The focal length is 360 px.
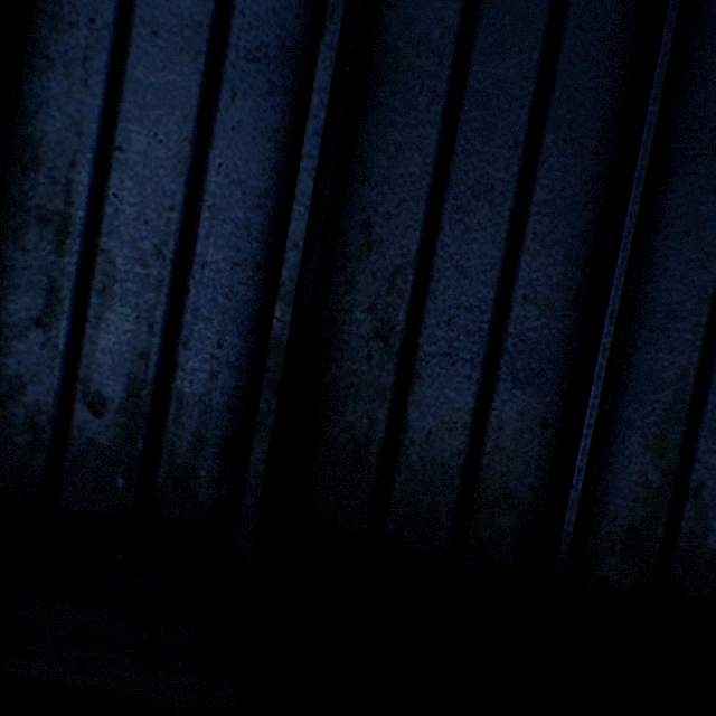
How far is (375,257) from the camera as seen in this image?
1673 millimetres

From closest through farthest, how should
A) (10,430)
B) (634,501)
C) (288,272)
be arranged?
(288,272)
(10,430)
(634,501)

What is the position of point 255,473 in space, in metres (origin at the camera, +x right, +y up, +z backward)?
(-0.45, -0.51, -1.57)

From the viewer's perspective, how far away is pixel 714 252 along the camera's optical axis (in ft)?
5.66

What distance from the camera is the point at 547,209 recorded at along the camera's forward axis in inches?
66.6

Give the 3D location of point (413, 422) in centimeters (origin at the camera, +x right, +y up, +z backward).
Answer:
(26, -31, -171)

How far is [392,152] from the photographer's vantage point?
5.44 feet

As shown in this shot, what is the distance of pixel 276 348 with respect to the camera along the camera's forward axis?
5.10ft

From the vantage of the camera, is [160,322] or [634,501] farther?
[634,501]

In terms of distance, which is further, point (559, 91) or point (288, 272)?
point (559, 91)

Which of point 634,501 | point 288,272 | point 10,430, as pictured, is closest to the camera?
point 288,272

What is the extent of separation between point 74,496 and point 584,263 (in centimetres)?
264

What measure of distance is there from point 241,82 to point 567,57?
1.51m

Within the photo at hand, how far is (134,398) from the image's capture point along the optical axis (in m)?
1.66

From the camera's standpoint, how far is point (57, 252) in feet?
5.33

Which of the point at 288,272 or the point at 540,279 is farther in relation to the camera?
the point at 540,279

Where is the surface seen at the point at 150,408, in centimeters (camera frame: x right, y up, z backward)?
(-97, -24, -167)

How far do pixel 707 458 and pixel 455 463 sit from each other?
4.10ft

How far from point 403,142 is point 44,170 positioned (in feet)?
5.34

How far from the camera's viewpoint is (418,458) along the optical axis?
5.63ft

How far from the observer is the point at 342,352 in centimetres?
168

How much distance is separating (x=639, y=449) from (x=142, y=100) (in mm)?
2846

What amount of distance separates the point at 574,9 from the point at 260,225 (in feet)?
5.80
